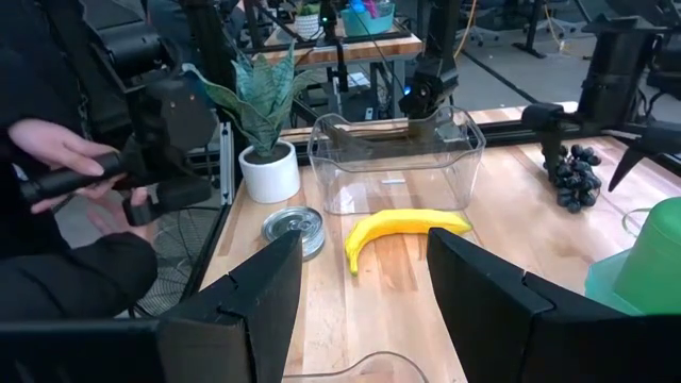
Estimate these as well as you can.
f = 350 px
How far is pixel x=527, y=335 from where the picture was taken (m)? That's 0.061 meters.
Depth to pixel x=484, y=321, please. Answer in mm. I'd estimate 74 millimeters.
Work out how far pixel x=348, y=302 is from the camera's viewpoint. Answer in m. It's 0.401 meters away.
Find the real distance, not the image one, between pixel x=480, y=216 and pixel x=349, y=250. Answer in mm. Around 207 millimeters.
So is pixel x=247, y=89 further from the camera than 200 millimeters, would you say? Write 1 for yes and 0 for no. 1
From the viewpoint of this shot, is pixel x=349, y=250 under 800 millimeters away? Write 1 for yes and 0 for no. 1
